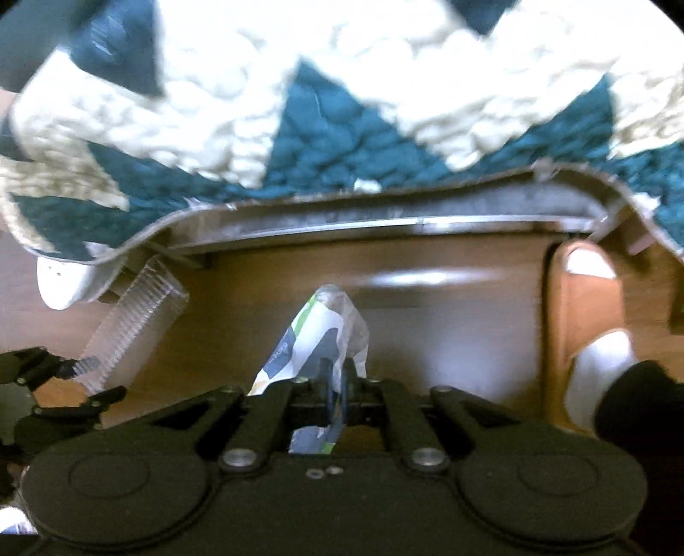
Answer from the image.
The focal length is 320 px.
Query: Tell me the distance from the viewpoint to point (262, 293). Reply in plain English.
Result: Estimated at 44.0 cm.
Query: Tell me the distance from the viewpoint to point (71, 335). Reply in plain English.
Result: Estimated at 54.9 cm.
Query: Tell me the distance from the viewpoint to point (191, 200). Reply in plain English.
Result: Estimated at 23.3 cm.
